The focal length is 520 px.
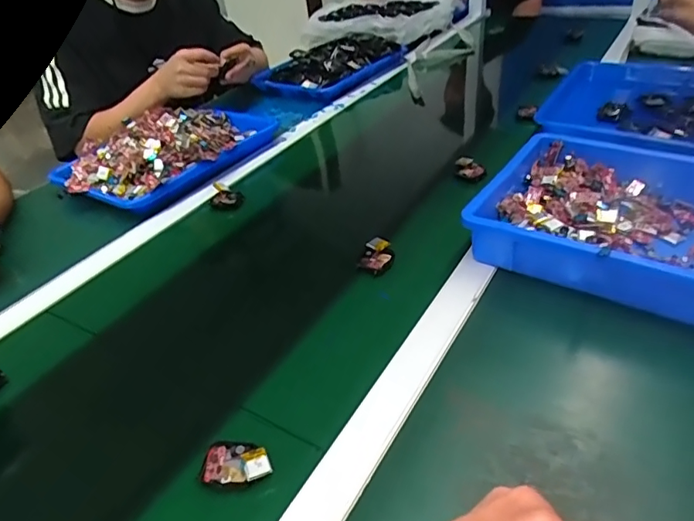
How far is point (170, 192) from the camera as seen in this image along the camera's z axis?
767 mm

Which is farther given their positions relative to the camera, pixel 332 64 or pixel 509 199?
pixel 332 64

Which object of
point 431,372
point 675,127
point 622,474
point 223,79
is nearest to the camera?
point 622,474

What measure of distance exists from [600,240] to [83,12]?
3.482 feet

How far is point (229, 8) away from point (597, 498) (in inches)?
95.27

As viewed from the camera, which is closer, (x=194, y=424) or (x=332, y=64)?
(x=194, y=424)

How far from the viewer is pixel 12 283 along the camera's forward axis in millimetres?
719

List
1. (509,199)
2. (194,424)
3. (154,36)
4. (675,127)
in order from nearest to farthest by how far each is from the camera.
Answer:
(509,199)
(675,127)
(194,424)
(154,36)

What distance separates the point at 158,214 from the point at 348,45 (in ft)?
2.114

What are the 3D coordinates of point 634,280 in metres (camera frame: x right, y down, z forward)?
(0.263, 0.018, 0.475)

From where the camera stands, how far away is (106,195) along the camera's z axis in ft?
2.520

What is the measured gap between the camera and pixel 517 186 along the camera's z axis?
0.670 m

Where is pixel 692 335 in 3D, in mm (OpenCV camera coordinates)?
(312, 68, 469)

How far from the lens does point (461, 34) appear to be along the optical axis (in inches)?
54.67

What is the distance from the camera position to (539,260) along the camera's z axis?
1.731 feet

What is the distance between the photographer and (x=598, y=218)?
1.942 ft

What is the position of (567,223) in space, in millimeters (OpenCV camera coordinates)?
(257, -43, 603)

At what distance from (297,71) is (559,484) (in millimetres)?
996

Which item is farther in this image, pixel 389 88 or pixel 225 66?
pixel 389 88

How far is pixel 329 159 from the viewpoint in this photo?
8.200ft

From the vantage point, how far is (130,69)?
3.774 ft

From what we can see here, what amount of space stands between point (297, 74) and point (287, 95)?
61mm

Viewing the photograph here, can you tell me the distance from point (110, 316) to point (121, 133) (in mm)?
303
